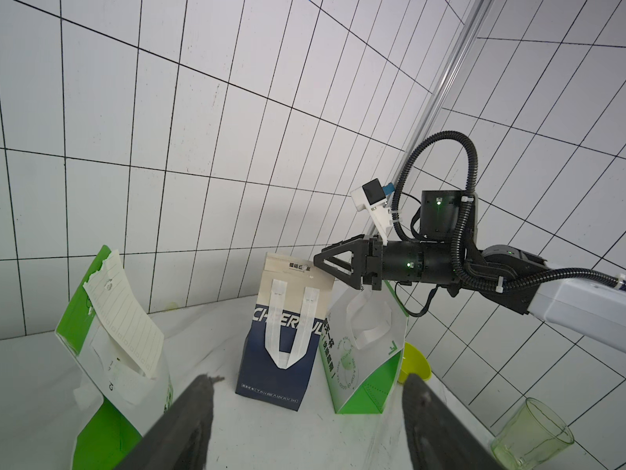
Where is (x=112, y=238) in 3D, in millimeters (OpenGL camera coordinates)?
(-351, -6, -444)

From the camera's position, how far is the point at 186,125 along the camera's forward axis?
0.432 metres

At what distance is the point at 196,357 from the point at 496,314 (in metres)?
0.718

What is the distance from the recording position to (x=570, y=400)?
1.960 ft

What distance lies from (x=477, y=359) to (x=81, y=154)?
37.34 inches

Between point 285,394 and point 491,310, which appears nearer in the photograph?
point 285,394

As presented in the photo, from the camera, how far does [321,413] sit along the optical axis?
511 mm

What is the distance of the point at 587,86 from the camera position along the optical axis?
0.570 metres

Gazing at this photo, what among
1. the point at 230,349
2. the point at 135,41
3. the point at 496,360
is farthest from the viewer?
the point at 496,360

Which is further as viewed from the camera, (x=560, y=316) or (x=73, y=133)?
(x=73, y=133)

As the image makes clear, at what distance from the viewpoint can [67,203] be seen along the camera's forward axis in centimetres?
38.2

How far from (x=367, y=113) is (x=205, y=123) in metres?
0.406

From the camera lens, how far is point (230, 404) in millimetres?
456

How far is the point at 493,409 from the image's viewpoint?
2.297 feet

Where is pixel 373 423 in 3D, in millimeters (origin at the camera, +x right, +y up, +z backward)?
(121, -358, -540)

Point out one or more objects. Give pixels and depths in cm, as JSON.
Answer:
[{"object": "navy bag", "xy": [270, 366], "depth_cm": 44.1}]

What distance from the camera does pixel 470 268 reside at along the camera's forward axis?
0.333 metres

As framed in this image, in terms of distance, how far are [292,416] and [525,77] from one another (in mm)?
862
